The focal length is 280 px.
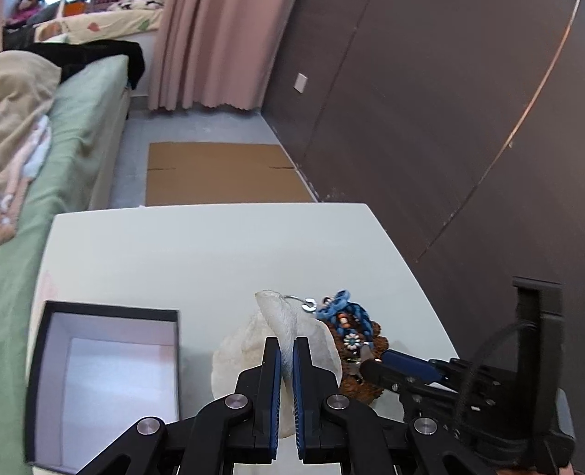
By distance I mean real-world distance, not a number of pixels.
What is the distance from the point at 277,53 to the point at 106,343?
180.3cm

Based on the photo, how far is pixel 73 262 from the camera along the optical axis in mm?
227

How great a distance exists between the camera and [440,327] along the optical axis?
1.002ft

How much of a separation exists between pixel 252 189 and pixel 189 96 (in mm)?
799

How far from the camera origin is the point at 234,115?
1662mm

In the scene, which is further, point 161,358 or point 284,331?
point 161,358

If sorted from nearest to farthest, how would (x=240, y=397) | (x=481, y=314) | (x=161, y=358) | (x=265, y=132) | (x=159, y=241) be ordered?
1. (x=240, y=397)
2. (x=161, y=358)
3. (x=159, y=241)
4. (x=481, y=314)
5. (x=265, y=132)

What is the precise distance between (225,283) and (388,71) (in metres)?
0.88

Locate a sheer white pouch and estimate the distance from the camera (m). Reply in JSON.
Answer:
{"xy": [282, 320], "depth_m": 0.116}

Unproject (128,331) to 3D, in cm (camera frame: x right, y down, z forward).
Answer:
(-12.4, 6.7, 17.9)

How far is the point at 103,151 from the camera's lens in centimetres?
62.6

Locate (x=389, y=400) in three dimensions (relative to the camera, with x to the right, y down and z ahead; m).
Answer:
(0.094, 0.152, 0.227)

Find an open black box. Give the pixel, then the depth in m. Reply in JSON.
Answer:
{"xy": [106, 380], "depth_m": 0.167}

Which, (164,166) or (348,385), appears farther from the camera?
(164,166)

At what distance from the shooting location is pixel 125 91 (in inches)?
39.79

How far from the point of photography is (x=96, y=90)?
56.4 centimetres

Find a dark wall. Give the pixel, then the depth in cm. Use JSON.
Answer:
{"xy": [466, 137], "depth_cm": 58.4}

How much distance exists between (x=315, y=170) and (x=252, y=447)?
4.023 ft

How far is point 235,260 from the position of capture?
295mm

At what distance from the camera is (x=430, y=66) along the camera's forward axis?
640 mm
